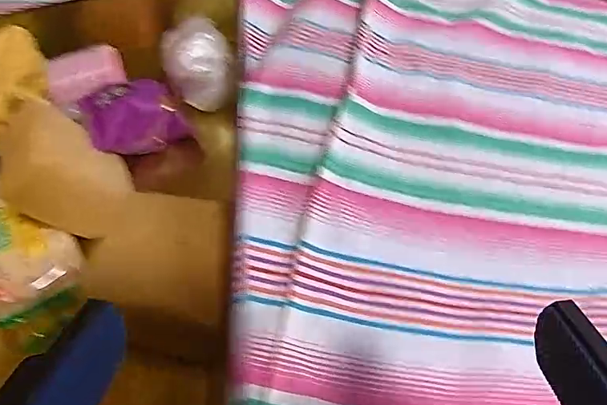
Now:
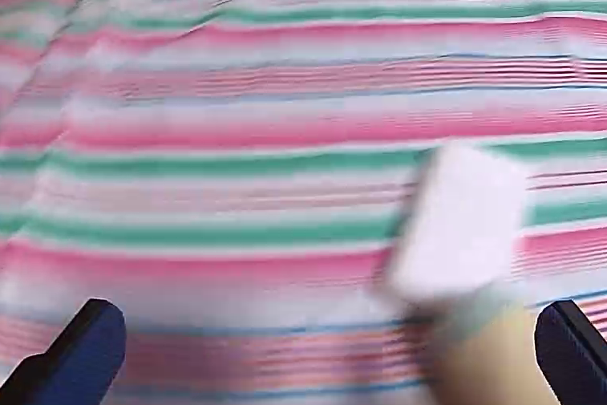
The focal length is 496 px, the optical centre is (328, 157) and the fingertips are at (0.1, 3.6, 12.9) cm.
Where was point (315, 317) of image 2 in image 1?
[604, 283]
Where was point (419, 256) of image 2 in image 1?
out of view
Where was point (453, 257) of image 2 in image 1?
out of view
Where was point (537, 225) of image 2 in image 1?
out of view
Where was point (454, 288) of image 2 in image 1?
out of view
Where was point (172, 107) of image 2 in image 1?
[459, 87]
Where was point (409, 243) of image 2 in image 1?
out of view
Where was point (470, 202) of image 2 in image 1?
out of view
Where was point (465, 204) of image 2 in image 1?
out of view
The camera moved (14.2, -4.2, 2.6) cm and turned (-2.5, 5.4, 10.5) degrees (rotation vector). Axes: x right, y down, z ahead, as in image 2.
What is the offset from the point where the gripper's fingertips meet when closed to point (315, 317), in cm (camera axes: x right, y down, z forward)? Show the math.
Match in image 1: (604, 283)
Lens distortion: too large to triangulate
Estimated depth ≈ 21.8 cm
Right of the camera ≈ -0.6 cm
Down from the camera ≈ 7.3 cm
Offset = (right, down, depth) - fingertips = (-0.6, 7.3, 21.8) - (0.1, 3.6, 12.9) = (-0.7, 3.7, 8.9) cm
If I closed now, would that point be between the fingertips? no
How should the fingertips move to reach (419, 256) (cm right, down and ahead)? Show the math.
Match in image 1: out of view, so can't triangulate
Estimated depth ≈ 22.1 cm
Right of the camera ≈ 4.2 cm
Down from the camera ≈ 4.5 cm
Offset = (right, down, depth) - fingertips = (4.2, 4.5, 22.1) - (0.1, 3.6, 12.9) = (4.1, 0.9, 9.2) cm
If I closed now, would that point be between the fingertips? no
